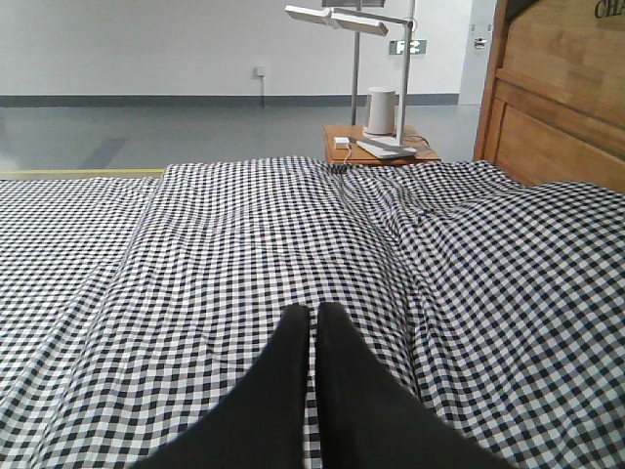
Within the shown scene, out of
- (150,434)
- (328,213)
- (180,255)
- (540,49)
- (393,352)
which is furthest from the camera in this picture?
(540,49)

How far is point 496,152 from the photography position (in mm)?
1516

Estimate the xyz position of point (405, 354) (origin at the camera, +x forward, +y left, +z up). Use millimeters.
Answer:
(695, -129, -192)

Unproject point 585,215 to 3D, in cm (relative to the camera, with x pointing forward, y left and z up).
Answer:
(80.8, -44.7, 0.9)

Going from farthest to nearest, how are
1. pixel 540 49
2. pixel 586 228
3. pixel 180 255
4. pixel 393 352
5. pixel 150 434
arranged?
1. pixel 540 49
2. pixel 180 255
3. pixel 586 228
4. pixel 393 352
5. pixel 150 434

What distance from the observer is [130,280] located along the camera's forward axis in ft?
2.816

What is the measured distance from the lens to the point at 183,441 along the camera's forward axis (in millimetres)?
63

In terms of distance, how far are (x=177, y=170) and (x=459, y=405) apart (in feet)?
3.390

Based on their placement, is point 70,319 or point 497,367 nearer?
point 497,367

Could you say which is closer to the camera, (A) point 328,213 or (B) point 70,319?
(B) point 70,319

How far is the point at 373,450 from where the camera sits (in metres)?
0.061

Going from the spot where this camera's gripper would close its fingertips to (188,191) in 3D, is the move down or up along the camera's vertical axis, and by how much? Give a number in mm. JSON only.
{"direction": "up", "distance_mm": 104}

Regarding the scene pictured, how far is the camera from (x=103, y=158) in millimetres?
3224

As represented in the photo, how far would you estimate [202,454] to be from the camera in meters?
0.060

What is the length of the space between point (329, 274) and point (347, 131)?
4.168 ft

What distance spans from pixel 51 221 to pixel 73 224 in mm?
67

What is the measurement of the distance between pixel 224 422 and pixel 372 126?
1925mm

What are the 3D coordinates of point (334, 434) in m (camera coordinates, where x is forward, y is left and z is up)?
(0.077, -0.003, -0.034)

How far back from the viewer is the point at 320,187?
123.6 cm

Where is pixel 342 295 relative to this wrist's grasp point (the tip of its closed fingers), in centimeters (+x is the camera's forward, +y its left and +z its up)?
(65.3, -4.3, -9.0)

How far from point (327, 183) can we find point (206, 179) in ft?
1.101

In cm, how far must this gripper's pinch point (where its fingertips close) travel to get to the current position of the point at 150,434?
51.8

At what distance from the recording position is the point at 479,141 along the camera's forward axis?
160.4 cm

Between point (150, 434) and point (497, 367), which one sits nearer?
point (150, 434)

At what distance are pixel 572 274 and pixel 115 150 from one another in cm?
325.0

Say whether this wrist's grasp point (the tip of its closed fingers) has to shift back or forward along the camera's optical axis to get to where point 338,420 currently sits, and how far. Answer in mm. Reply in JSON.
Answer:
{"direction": "back", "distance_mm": 48}

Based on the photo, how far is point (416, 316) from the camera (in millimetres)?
818
